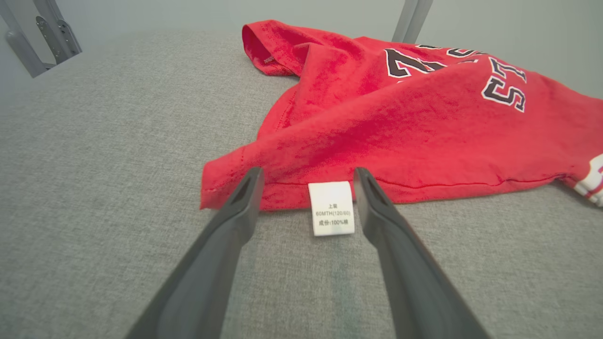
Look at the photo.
Estimate how far from the lens the surface at [522, 239] is. Measure in cm. Format: JSON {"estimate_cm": 14.4}
If I'm looking through this camera, how far away is the surface at [423, 108] in cm? Format: JSON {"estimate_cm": 18.2}
Depth to the surface at [334, 187], please. Measure in cm. Format: JSON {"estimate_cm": 13.8}
Camera-to-surface at [395, 175] range in cm? Format: JSON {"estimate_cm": 15.9}
How far does the camera sit from the surface at [460, 39] in cm? Format: JSON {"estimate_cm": 61.1}
